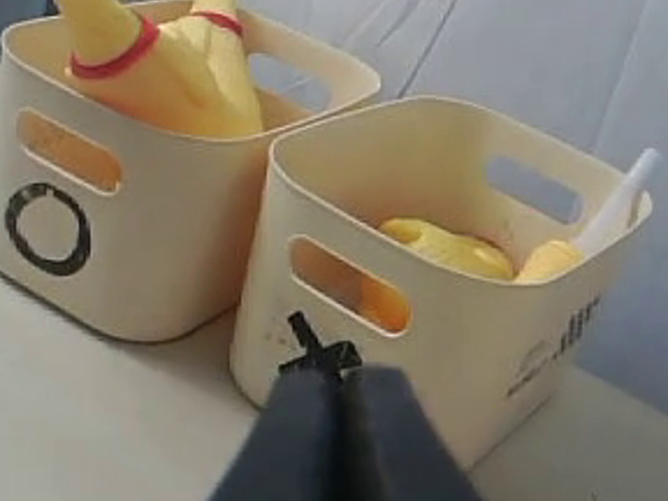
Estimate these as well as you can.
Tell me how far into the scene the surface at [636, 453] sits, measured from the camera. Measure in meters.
About 0.719m
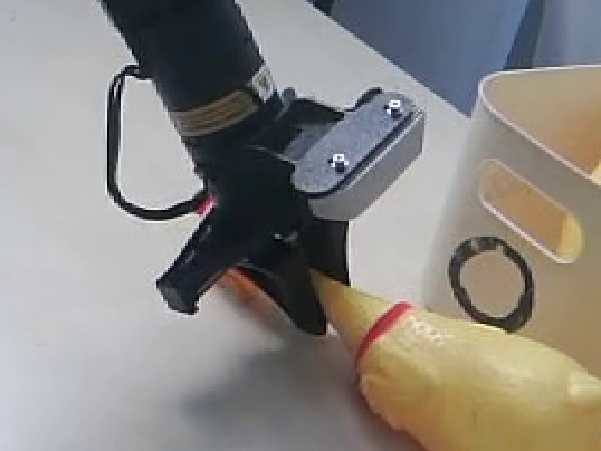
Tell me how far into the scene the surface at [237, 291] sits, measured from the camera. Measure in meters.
About 0.674m
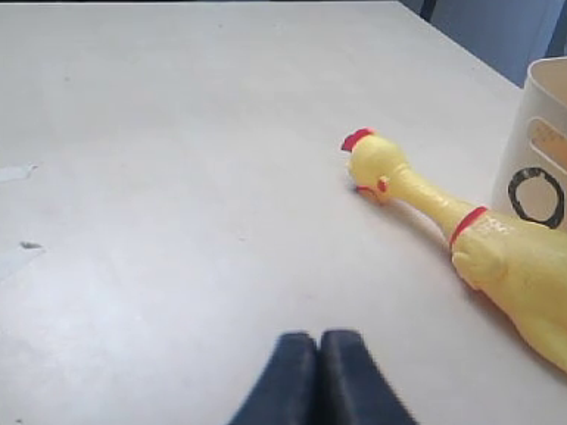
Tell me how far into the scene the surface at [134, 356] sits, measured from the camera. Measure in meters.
About 0.489m
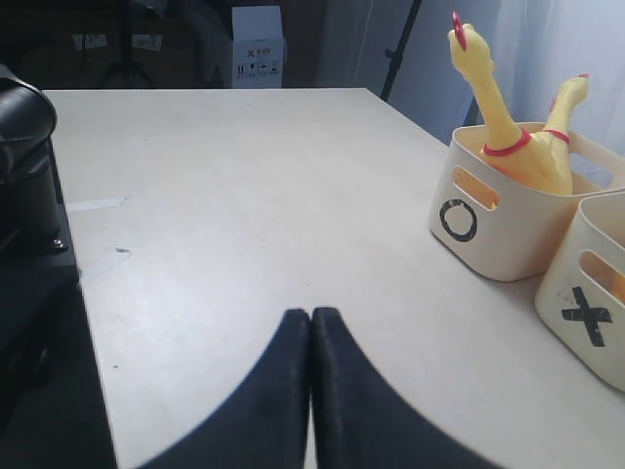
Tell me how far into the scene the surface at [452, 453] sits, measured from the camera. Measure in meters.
About 0.061m
